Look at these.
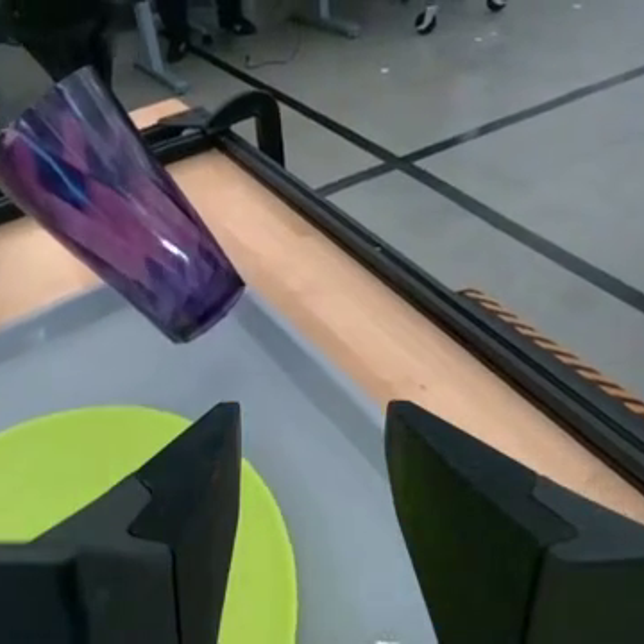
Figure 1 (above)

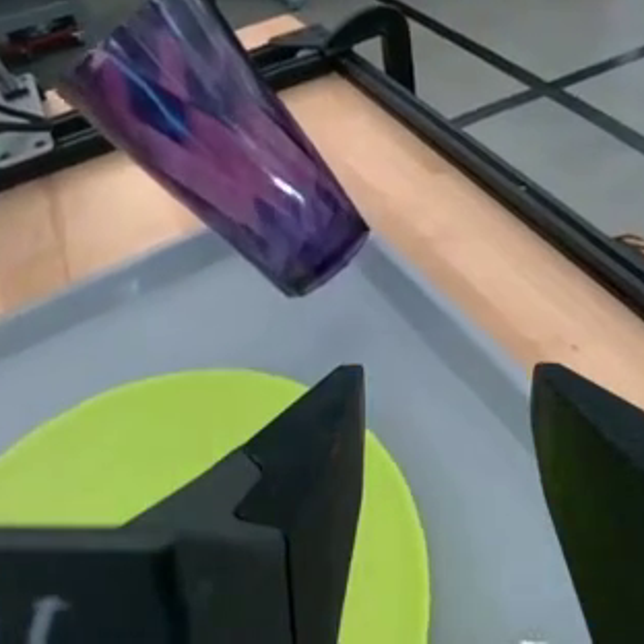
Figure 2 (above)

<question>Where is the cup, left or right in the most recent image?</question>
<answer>left</answer>
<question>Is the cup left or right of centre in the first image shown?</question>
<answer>left</answer>
